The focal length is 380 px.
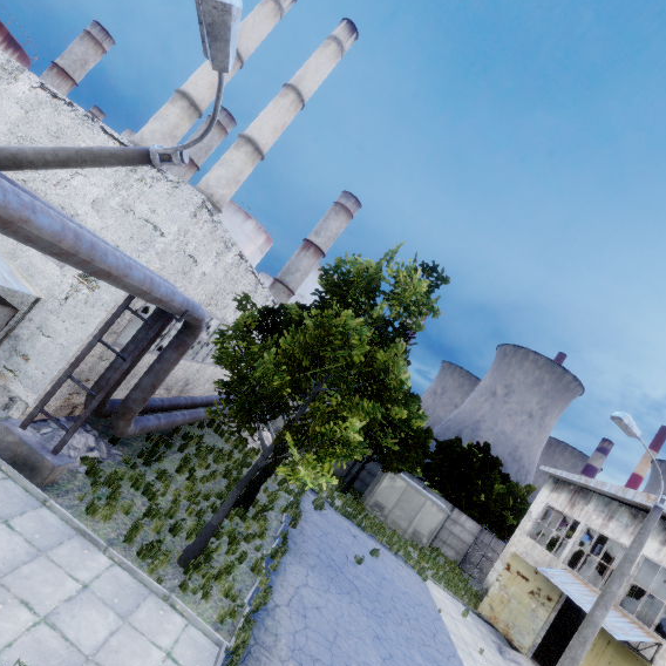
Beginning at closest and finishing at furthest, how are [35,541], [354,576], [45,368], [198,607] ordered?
[35,541] → [198,607] → [45,368] → [354,576]

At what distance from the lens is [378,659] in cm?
1096

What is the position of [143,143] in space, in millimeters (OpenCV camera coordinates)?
(-15806, -15815, 32469)

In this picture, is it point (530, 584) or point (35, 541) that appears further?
point (530, 584)

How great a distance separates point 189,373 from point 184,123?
84.6 ft

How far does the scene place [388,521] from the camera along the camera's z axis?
26.8 meters

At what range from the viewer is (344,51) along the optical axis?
115 feet

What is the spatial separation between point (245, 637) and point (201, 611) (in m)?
1.15

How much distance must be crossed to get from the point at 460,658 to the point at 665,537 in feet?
35.7

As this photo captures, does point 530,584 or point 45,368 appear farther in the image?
point 530,584

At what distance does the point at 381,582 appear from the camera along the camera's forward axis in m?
16.6

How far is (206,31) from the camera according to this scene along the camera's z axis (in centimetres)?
339

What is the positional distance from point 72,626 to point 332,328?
7376mm

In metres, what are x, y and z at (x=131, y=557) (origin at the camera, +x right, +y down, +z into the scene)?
(-4.51, 5.07, 8.50)

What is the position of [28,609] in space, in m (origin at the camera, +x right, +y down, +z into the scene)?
(-4.87, 4.45, 6.10)

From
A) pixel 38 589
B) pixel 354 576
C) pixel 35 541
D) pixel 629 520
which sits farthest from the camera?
pixel 629 520

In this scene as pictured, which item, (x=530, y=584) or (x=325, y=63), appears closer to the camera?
(x=530, y=584)

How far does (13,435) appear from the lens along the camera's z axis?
28.9 ft

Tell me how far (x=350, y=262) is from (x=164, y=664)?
9424 millimetres

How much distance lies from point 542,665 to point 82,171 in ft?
99.3

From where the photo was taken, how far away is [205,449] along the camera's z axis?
53.3 feet

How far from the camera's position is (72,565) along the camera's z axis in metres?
7.34

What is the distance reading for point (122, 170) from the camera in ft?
37.5
